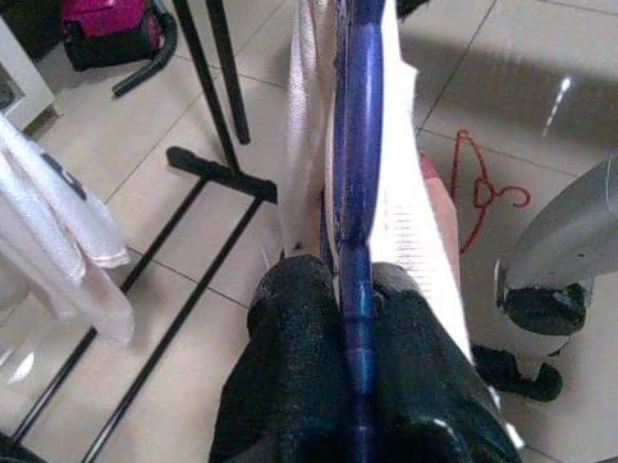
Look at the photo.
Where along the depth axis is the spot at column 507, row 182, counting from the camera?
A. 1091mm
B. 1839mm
A. 1091mm
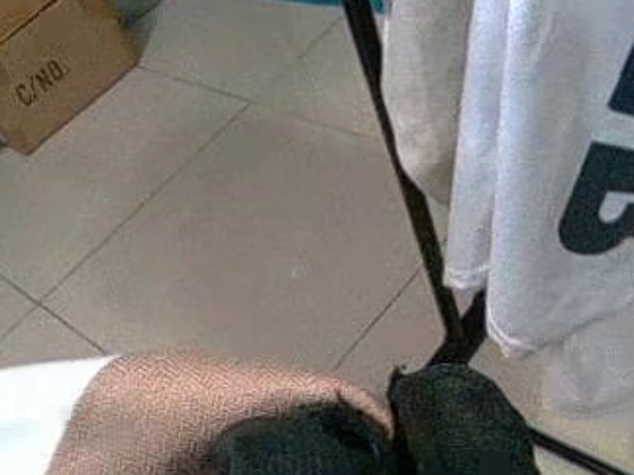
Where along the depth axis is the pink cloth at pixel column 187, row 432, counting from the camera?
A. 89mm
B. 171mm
A. 89mm
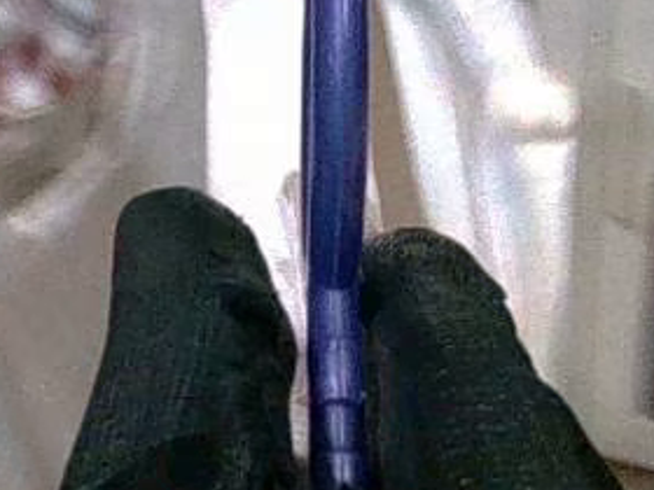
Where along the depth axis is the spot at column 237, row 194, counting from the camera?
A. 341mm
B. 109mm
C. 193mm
B. 109mm
